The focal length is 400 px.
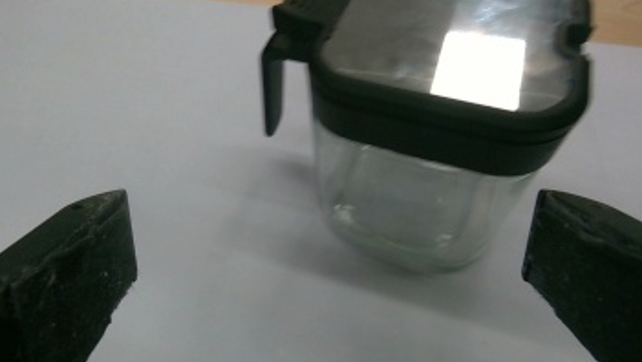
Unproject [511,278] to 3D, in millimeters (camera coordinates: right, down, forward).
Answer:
(76, 39, 165)

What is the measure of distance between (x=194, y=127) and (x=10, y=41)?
0.189 meters

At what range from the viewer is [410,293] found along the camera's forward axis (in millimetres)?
163

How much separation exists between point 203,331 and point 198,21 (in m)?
0.224

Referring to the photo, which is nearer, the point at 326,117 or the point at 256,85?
the point at 326,117

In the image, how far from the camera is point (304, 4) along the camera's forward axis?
134mm

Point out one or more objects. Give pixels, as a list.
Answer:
- glass jar (419, 117)

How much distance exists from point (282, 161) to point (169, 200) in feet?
0.197

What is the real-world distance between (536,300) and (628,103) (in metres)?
0.131

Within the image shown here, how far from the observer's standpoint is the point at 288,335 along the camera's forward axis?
15.4 cm

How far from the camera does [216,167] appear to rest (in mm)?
204

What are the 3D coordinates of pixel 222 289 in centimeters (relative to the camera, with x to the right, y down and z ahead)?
(-4.2, 4.6, 16.6)

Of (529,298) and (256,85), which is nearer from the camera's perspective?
(529,298)

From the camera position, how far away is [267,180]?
7.80 inches

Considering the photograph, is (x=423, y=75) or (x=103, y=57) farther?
(x=103, y=57)

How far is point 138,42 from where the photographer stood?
0.894 ft

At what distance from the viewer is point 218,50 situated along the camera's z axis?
26.2 cm

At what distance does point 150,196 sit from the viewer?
0.640 ft
